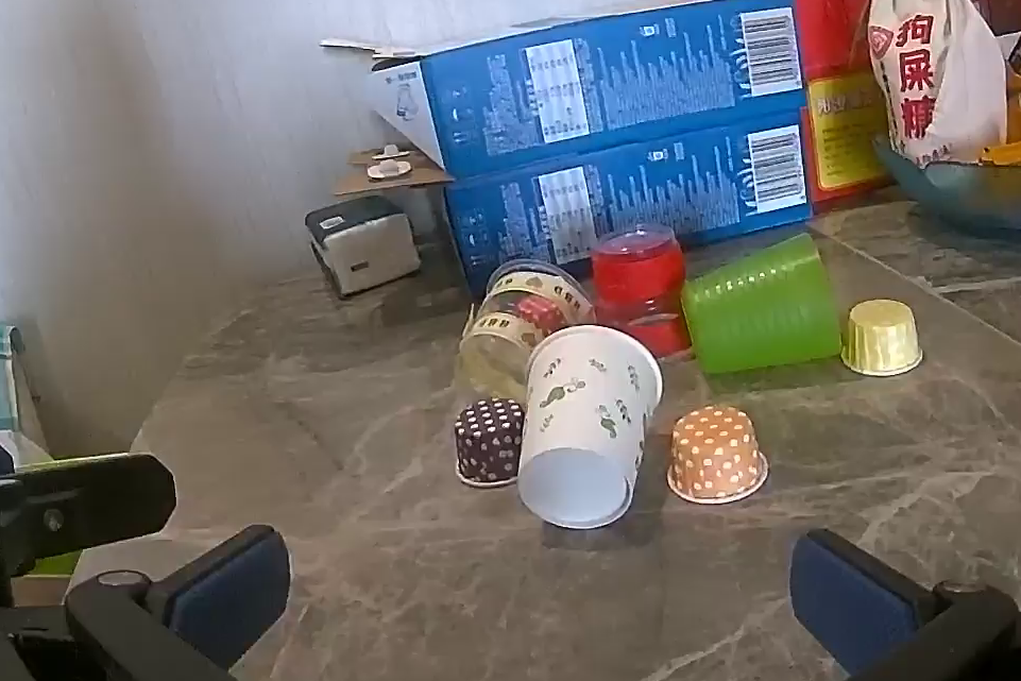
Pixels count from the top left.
Question: What is the Euclidean distance between the orange dotted cup near 718,461 and the green plastic cup near 765,307, in cm?
Answer: about 11.5cm

Question: Let's figure out how wide the green plastic cup near 765,307 is. Answer in cm.
Answer: about 8.4cm

Question: Give me the width of the orange dotted cup near 718,461, please. Answer in cm.
Answer: about 4.4cm

Question: Nearer to camera: the orange dotted cup near 718,461, or the green plastic cup near 765,307?
Answer: the orange dotted cup

